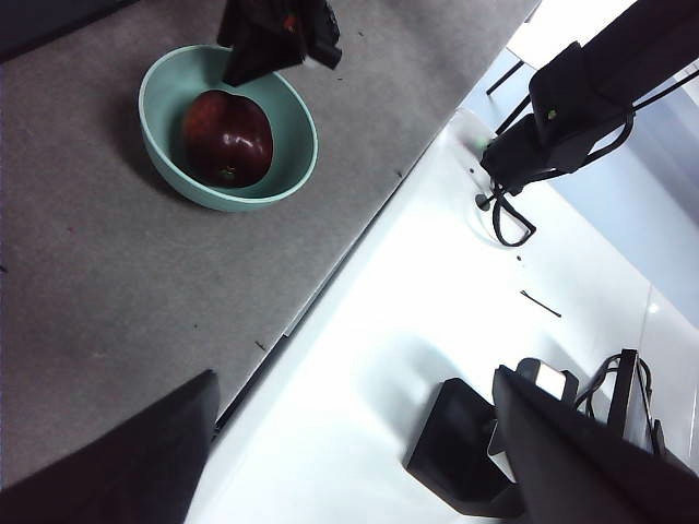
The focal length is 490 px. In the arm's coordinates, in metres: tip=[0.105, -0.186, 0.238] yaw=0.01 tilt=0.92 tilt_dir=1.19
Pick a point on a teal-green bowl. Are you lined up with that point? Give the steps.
Teal-green bowl: pixel (188, 71)
Going straight down, the gripper lands at: (197, 460)
Error right in the picture ≈ -0.050 m
Error up in the picture ≈ 0.258 m
Picture right, in the arm's axes = (cos(yaw), sin(yaw)) = (cos(0.01), sin(0.01)) = (1.000, 0.010)
Picture up, in the arm's axes = (-sin(yaw), cos(yaw)) = (-0.010, 1.000)
Move = error right × picture right + error up × picture up = -0.050 × (1.000, 0.010) + 0.258 × (-0.010, 1.000) = (-0.053, 0.258) m
Goal = tip + move = (0.105, -0.186) + (-0.053, 0.258) = (0.052, 0.072) m
Distance to move = √((-0.053)² + 0.258²) = 0.263 m
Lined up (within 0.02 m)? 0.263 ≥ 0.02, so no
